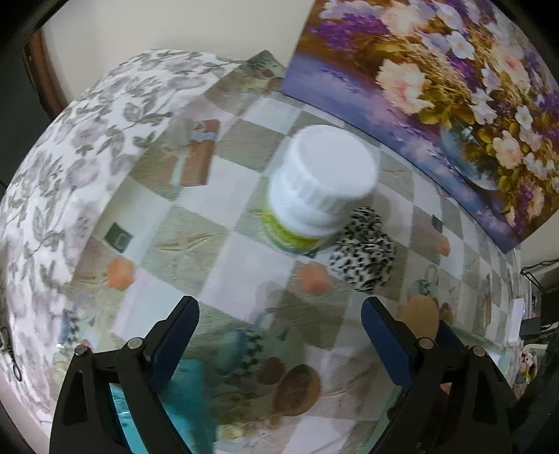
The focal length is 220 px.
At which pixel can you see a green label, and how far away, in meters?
(286, 234), 0.144 meters

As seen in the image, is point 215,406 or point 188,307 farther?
point 215,406

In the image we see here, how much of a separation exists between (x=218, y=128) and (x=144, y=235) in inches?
5.67

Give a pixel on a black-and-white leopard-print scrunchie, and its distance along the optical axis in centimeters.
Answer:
(363, 249), 16.0 centimeters

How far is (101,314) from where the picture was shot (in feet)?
0.439

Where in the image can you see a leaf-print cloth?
[70,181]

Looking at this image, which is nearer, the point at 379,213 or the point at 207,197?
the point at 207,197

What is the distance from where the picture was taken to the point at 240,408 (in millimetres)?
138

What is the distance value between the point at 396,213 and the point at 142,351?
0.268 metres

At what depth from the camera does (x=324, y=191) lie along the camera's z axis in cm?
9.6

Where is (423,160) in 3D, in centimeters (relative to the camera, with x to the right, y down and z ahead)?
(22.4, -12.2, 25.8)

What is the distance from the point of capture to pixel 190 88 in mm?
237

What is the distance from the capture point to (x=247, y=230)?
18.9 centimetres

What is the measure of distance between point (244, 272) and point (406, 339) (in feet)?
0.442

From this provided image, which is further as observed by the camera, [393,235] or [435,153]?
[435,153]

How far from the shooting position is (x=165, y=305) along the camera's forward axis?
0.154m

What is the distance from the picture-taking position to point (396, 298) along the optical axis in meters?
0.197

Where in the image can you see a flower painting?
(436,94)

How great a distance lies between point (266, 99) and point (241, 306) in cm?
26.3

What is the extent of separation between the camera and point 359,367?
0.168m

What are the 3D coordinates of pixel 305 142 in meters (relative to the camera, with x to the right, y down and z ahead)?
(0.014, -0.050, 0.101)
